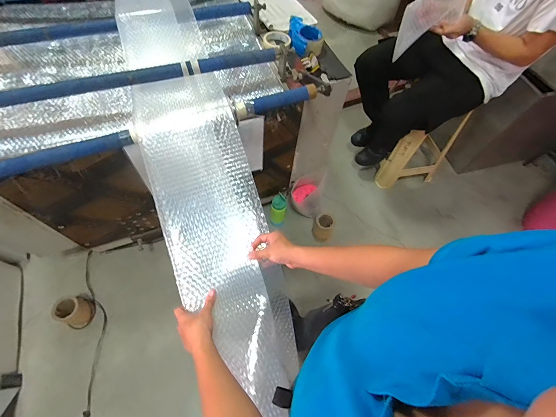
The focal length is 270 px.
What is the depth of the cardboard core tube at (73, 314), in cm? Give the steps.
Opposite edges: (51, 311), (96, 311)
True size ≈ 18.9 cm
Size in the image = 96 − 51 = 45 px
Depth = focal length × true size ÷ size in the image = 270 × 18.9 ÷ 45 = 113.4 cm
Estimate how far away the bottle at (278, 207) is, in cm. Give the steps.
Opposite edges: (281, 192), (275, 226)
True size ≈ 17.2 cm
Size in the image = √((281 − 275)² + (226 − 192)²) = 35 px
Depth = focal length × true size ÷ size in the image = 270 × 17.2 ÷ 35 = 132.7 cm
